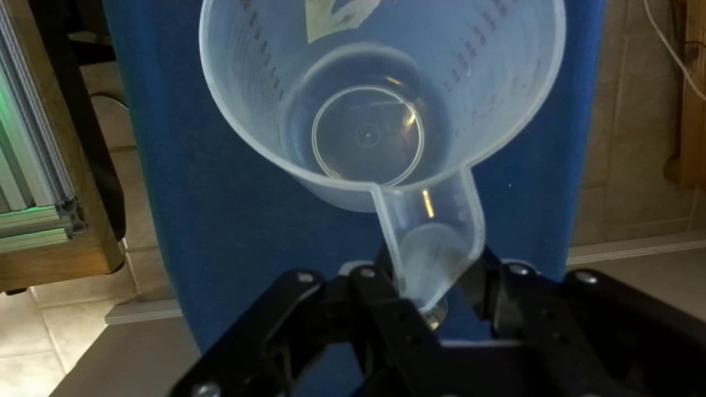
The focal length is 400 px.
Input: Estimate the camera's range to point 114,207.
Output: 0.433 metres
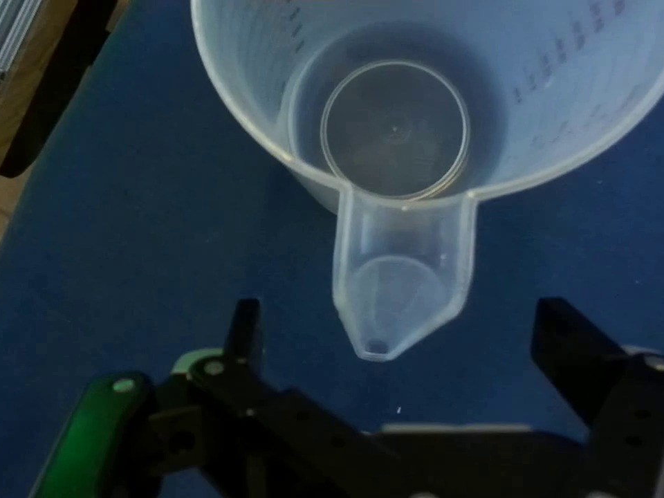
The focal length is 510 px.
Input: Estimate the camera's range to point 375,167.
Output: 0.248 metres
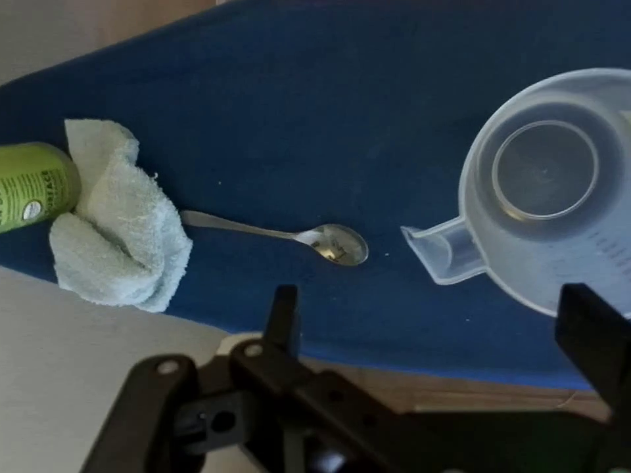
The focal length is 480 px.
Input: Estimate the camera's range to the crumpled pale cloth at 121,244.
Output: 0.422 metres
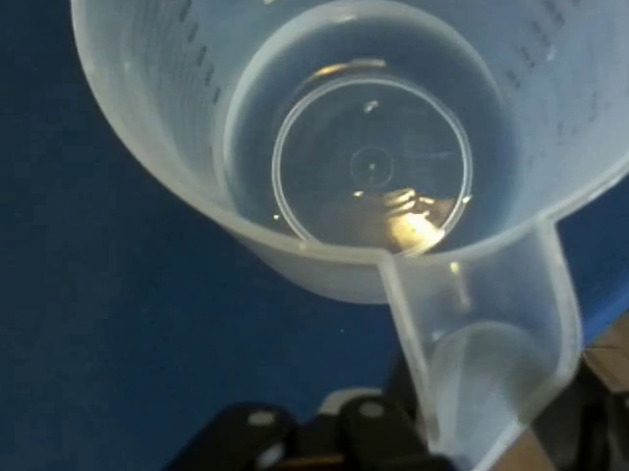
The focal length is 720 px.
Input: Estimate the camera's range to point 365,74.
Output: 0.249 metres
